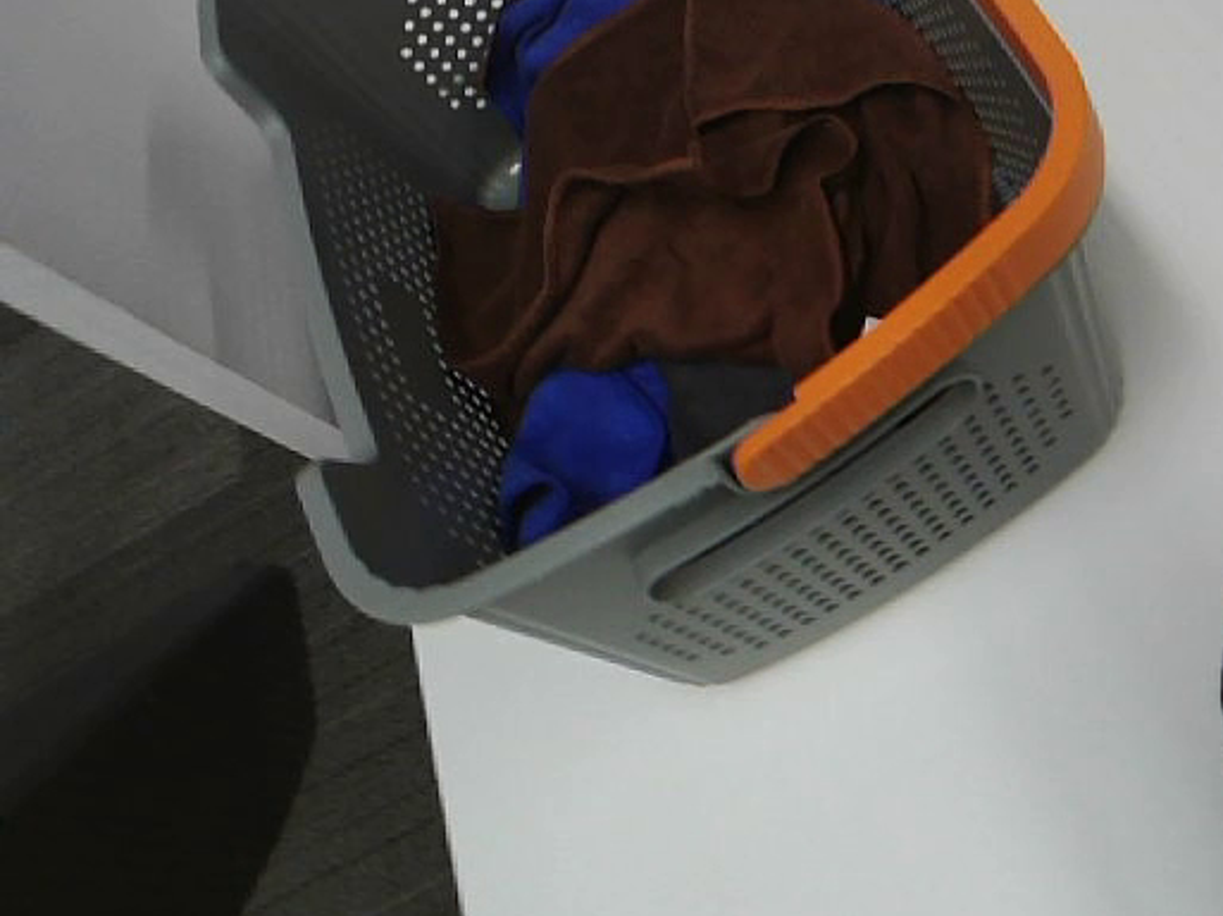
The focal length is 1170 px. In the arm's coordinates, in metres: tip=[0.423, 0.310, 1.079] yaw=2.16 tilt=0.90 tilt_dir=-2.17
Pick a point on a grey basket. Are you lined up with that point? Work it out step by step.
Grey basket: pixel (883, 523)
Where the gripper would land, going straight down: (1159, 824)
Error right in the image ≈ -0.068 m
Error up in the image ≈ 0.090 m
Image right, in the arm's axes = (cos(yaw), sin(yaw)) = (cos(2.16), sin(2.16)) = (-0.556, 0.831)
Image up, in the arm's axes = (-sin(yaw), cos(yaw)) = (-0.831, -0.556)
Move = error right × image right + error up × image up = -0.068 × (-0.556, 0.831) + 0.090 × (-0.831, -0.556) = (-0.037, -0.107) m
Target = tip + move = (0.423, 0.310) + (-0.037, -0.107) = (0.386, 0.203) m
Length of the move = √((-0.037)² + (-0.107)²) = 0.113 m
Lined up (within 0.02 m)? 0.113 ≥ 0.02, so no
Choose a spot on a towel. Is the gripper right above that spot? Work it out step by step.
Towel: pixel (716, 199)
Where the gripper would land, going straight down: (1159, 824)
Error right in the image ≈ -0.141 m
Error up in the image ≈ 0.245 m
Image right, in the arm's axes = (cos(yaw), sin(yaw)) = (cos(2.16), sin(2.16)) = (-0.556, 0.831)
Image up, in the arm's axes = (-sin(yaw), cos(yaw)) = (-0.831, -0.556)
Move = error right × image right + error up × image up = -0.141 × (-0.556, 0.831) + 0.245 × (-0.831, -0.556) = (-0.125, -0.253) m
Target = tip + move = (0.423, 0.310) + (-0.125, -0.253) = (0.298, 0.057) m
Length of the move = √((-0.125)² + (-0.253)²) = 0.282 m
Lined up (within 0.02 m)? 0.282 ≥ 0.02, so no
